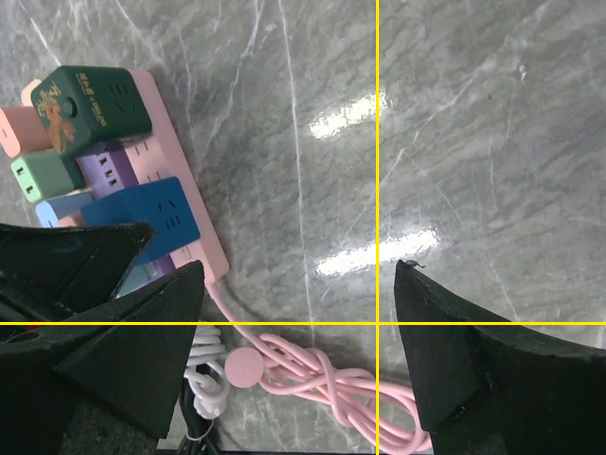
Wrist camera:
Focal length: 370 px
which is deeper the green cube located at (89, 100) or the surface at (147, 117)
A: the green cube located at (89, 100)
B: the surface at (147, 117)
B
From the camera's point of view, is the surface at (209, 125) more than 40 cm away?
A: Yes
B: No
B
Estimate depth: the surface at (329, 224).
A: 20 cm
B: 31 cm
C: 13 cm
B
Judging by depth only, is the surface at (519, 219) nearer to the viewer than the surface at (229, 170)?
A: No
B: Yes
B
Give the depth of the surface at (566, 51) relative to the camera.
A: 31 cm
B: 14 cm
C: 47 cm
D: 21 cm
D
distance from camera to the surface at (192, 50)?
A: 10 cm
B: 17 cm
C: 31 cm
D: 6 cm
C
